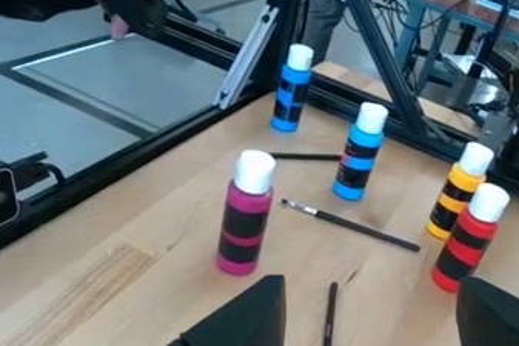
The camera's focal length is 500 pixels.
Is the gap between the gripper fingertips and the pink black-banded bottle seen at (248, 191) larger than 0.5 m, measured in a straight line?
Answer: no
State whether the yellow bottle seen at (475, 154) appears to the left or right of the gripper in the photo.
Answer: right
